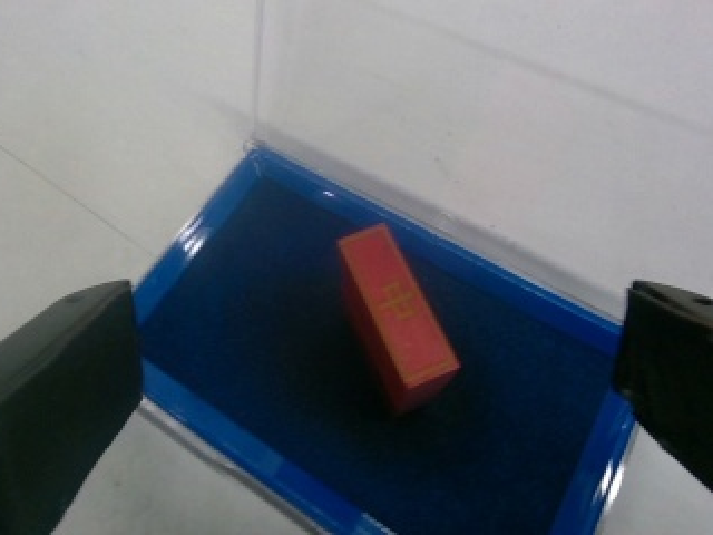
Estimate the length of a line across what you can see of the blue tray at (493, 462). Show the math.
Physical size ≈ 13.2 cm
Edge pixels: (156, 267), (605, 494)
Apparent size = √((605 − 156)² + (494 − 267)²) = 503 px
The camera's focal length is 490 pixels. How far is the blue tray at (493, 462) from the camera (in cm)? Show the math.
Distance from the camera = focal length × physical size / apparent size = 490 × 13.2 / 503 = 12.9 cm
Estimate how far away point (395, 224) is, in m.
0.145
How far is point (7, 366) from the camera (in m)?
0.061
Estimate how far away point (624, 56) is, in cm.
18.8
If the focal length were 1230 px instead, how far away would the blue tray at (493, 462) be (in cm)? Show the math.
Distance from the camera = focal length × physical size / apparent size = 1230 × 13.2 / 503 = 32.3 cm
